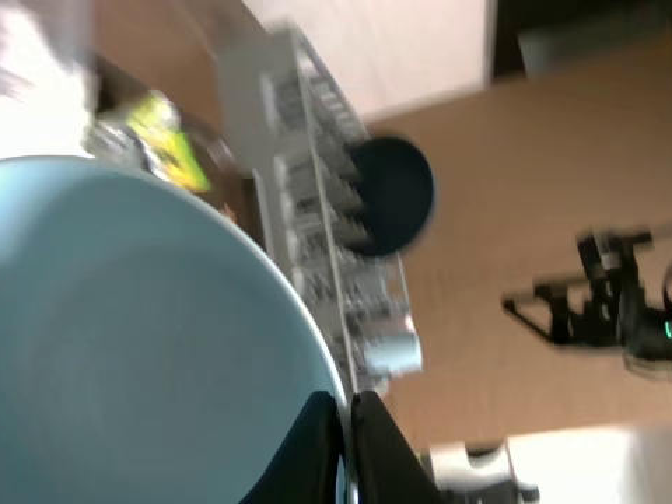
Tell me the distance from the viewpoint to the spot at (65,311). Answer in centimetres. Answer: Roughly 12.5 centimetres from the viewpoint.
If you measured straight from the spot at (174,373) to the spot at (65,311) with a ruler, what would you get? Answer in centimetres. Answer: They're about 3.4 centimetres apart.
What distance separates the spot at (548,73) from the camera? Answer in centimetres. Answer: About 100.1 centimetres.
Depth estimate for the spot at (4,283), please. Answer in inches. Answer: The spot at (4,283) sits about 4.5 inches away.
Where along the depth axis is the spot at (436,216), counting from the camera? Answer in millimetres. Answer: Around 1079 millimetres.
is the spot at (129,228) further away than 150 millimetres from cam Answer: no
